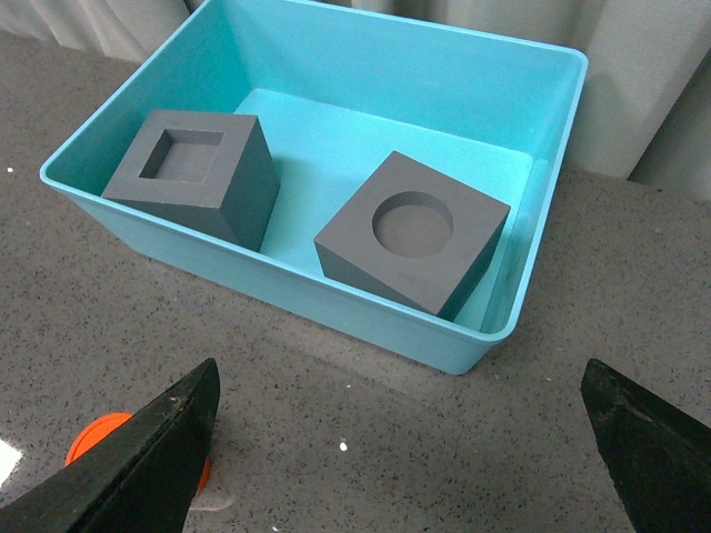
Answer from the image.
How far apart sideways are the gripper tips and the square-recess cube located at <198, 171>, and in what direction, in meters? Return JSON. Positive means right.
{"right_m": -0.126}
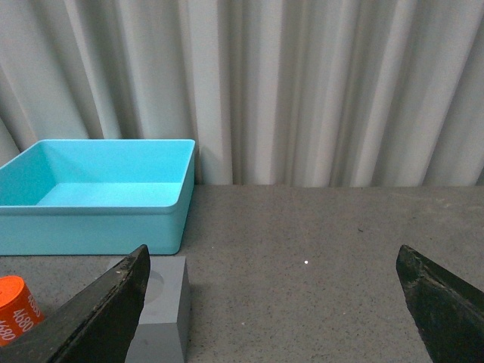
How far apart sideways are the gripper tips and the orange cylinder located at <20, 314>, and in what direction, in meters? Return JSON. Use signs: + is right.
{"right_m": -0.237}
